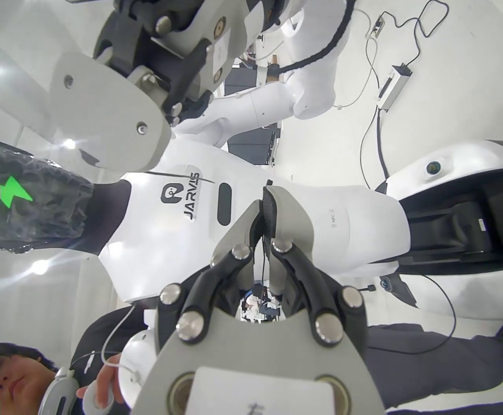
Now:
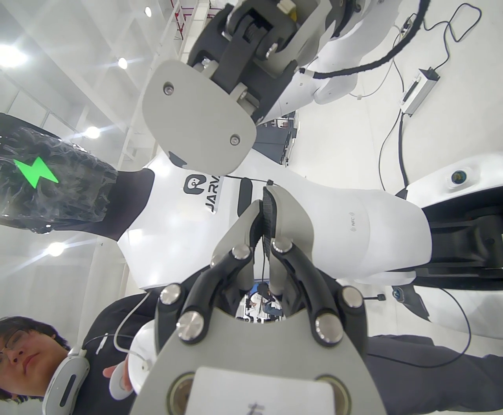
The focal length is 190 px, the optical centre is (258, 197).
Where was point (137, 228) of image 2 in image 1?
[117, 241]
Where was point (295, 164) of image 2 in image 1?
[281, 164]
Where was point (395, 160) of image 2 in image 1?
[375, 154]
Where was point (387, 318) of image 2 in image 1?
[378, 308]
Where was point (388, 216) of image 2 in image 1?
[366, 211]
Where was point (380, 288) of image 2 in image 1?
[370, 279]
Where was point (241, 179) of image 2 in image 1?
[219, 185]
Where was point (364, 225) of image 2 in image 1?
[343, 221]
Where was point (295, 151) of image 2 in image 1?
[280, 150]
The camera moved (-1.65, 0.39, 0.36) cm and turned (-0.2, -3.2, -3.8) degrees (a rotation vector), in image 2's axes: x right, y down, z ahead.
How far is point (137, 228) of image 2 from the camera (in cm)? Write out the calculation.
In image 1: (117, 241)
Lens distortion: too large to triangulate
Depth by eye: about 28.4 cm
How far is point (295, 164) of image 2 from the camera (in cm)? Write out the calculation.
In image 1: (281, 164)
Lens distortion: small
Without the rotation = (281, 164) rotated by (0.2, 3.2, 3.8) degrees = (294, 165)
Shift in x = 294 - 295 = -1 px, too small to triangulate
Depth by eye: about 374.3 cm
